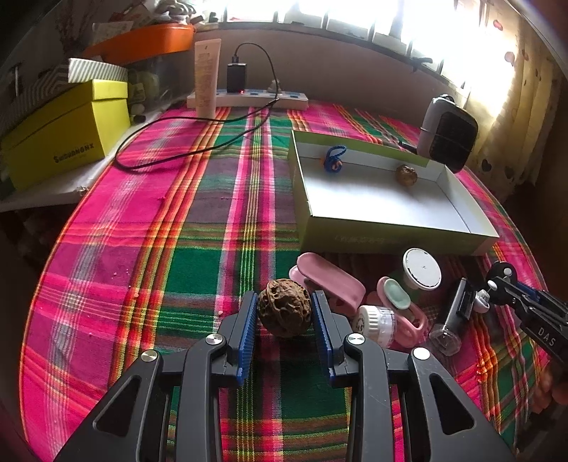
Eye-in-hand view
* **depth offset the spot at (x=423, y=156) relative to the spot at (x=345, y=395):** 8.5 inches
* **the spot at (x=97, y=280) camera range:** 4.8 inches
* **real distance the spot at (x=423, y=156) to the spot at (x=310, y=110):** 9.8 inches
